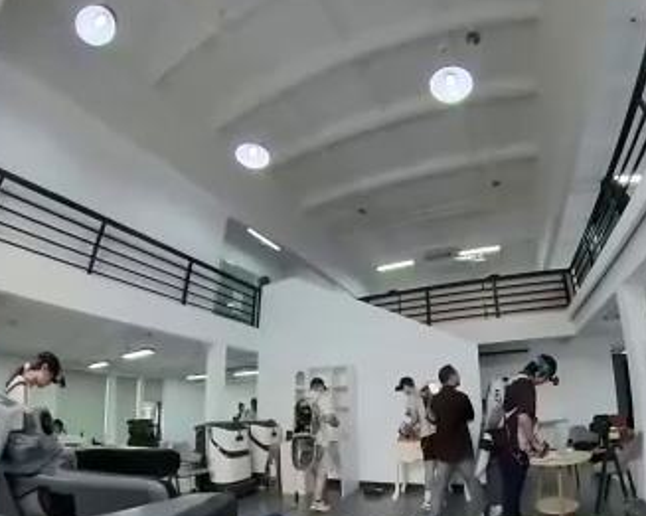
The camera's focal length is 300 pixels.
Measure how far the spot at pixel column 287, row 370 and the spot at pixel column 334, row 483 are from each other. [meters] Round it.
About 2.0 meters.

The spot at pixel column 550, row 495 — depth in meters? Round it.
About 1.9 meters.

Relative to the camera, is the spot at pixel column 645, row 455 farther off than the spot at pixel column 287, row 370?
Nope.

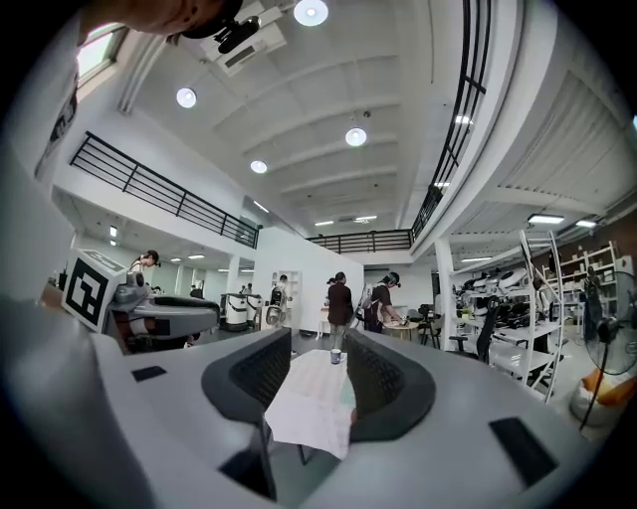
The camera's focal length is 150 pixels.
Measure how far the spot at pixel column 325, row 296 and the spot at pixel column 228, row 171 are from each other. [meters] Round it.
About 5.5 meters.

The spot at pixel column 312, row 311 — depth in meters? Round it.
About 4.2 meters.

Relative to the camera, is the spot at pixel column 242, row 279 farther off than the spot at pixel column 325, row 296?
Yep.

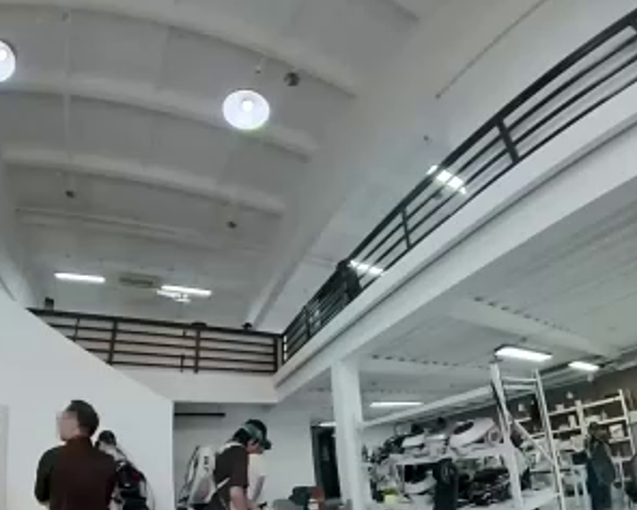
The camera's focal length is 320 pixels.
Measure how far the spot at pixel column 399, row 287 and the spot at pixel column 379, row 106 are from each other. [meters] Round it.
About 3.0 meters.

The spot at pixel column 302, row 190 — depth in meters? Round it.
About 6.5 meters.

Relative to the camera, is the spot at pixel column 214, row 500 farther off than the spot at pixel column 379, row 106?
Nope.

